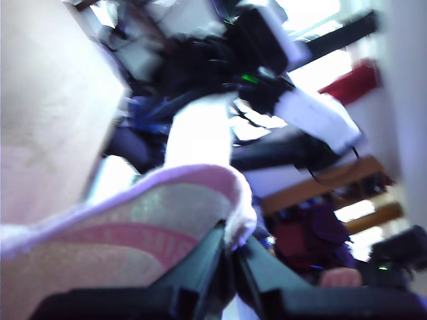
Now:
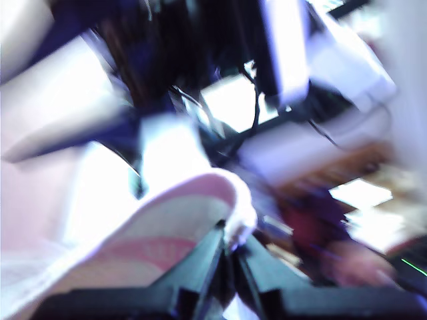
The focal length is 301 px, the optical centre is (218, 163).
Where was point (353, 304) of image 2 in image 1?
on the gripper
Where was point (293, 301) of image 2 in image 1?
on the gripper
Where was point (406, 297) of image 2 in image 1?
on the gripper
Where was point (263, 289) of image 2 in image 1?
on the gripper
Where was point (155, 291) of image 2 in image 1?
on the gripper
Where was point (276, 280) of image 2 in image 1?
on the gripper
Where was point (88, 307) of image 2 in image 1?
on the gripper
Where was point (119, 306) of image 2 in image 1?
on the gripper
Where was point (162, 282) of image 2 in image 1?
on the gripper
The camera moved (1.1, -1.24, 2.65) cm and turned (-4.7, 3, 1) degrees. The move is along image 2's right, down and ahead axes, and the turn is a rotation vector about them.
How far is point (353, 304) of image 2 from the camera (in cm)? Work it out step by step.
In image 1: it moves with the camera, so can't triangulate
Depth ≈ 5.3 cm
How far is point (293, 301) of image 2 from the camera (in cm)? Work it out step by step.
In image 1: it moves with the camera, so can't triangulate
Depth ≈ 5.5 cm
